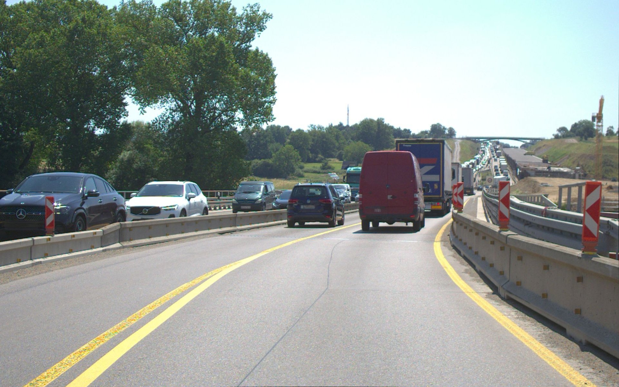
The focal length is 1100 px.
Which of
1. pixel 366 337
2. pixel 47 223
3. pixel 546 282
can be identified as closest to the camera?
pixel 366 337

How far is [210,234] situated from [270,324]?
19.1 m

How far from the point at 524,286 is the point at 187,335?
4.54m

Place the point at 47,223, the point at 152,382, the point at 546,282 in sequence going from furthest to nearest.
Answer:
the point at 47,223, the point at 546,282, the point at 152,382

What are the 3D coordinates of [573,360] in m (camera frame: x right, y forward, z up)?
(2.28, 9.46, -1.45)

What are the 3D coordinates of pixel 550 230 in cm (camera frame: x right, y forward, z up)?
(347, 1576, -58)

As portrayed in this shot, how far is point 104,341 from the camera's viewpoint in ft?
33.6

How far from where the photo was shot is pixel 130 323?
11528mm

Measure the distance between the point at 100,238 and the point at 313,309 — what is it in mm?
9878

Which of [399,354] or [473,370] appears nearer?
[473,370]

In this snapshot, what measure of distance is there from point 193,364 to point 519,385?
260 centimetres

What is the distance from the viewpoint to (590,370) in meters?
9.04

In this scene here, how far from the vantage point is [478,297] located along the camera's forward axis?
14.7 metres

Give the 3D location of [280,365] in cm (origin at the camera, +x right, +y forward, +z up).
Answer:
(-22, 901, -142)

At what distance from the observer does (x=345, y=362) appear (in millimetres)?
9079

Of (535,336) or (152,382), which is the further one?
(535,336)

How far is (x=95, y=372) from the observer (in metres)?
8.62

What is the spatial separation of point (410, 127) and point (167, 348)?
4899 centimetres

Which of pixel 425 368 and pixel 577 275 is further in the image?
pixel 577 275

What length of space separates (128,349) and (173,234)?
1774 centimetres

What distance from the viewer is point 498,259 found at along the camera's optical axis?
56.9 feet

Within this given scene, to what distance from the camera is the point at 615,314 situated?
31.7ft

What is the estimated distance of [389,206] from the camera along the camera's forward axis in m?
35.3
